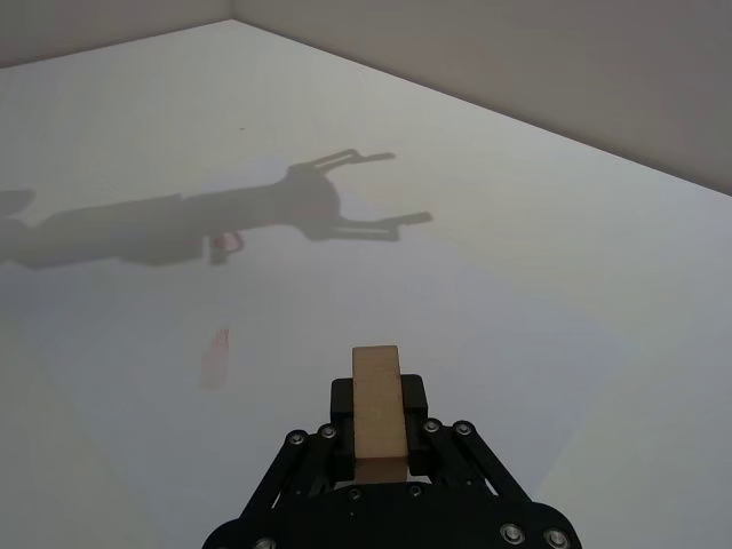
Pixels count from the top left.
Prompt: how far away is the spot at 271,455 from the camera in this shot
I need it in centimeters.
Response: Looks like 18.9 cm.

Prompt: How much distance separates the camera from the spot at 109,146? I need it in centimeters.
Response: Depth: 38.2 cm.

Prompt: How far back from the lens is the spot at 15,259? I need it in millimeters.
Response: Its depth is about 278 mm.

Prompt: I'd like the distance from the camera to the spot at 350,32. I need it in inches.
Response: Roughly 20.4 in.

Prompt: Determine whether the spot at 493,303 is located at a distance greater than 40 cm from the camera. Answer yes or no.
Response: No.

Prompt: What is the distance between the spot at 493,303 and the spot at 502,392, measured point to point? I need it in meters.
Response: I'd say 0.057 m.

